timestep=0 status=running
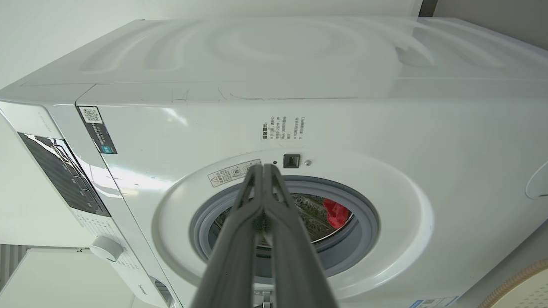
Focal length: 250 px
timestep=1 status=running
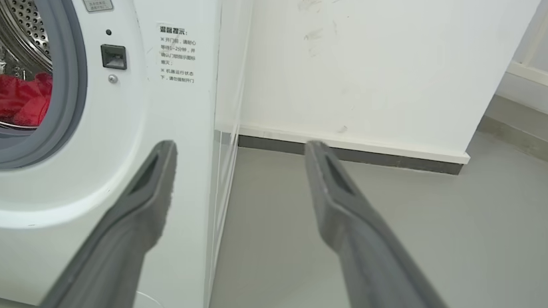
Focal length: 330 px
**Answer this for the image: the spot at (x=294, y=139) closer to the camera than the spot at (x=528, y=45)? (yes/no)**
yes

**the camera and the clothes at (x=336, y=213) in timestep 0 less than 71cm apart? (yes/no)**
yes

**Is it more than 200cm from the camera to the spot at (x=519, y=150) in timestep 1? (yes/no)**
no

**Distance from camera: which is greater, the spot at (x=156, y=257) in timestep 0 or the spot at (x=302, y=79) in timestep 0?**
the spot at (x=156, y=257) in timestep 0

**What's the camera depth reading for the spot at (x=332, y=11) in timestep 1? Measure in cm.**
79.3cm

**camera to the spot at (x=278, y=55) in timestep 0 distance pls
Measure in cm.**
38.1cm

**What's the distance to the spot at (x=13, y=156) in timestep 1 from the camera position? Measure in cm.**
35.1cm

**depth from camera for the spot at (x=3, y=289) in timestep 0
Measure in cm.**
108.8cm

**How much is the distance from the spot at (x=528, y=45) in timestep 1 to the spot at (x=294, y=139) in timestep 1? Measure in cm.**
92.0cm

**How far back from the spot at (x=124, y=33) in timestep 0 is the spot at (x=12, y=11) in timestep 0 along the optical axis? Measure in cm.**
15.3cm

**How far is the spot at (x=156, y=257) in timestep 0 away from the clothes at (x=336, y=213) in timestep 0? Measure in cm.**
38.3cm

